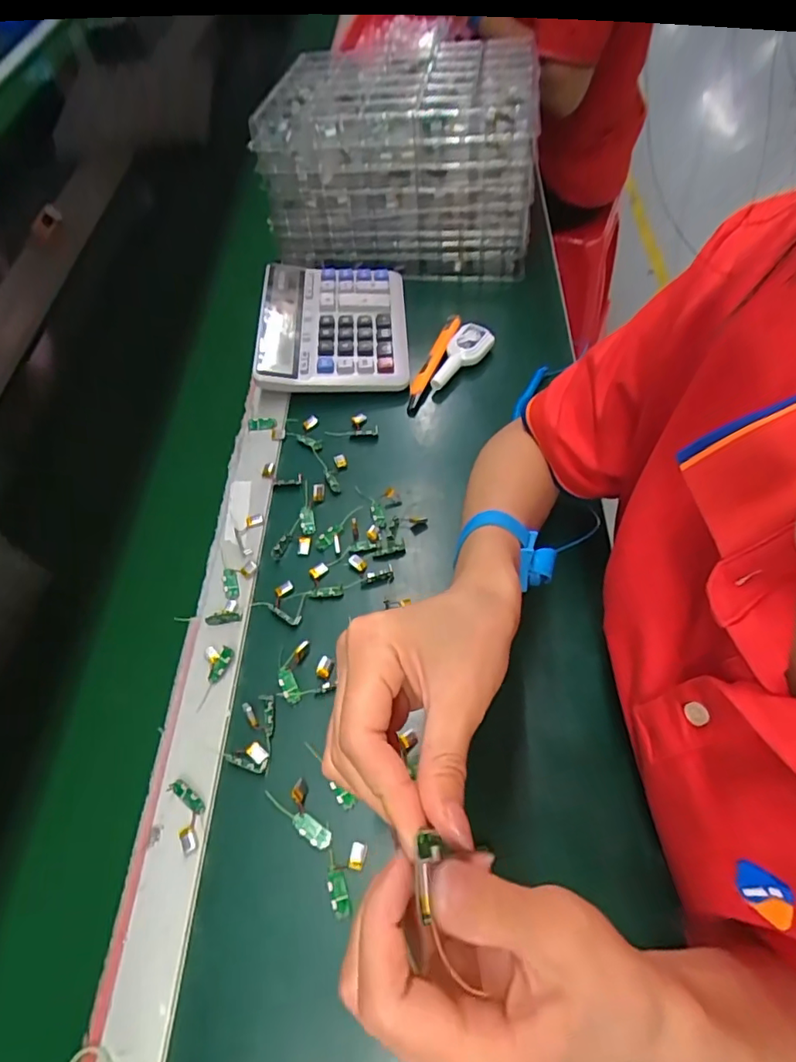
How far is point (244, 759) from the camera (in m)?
0.393
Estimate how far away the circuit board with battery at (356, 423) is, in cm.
55.4
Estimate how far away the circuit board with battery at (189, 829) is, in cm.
38.1
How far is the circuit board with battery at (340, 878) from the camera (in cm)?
35.3
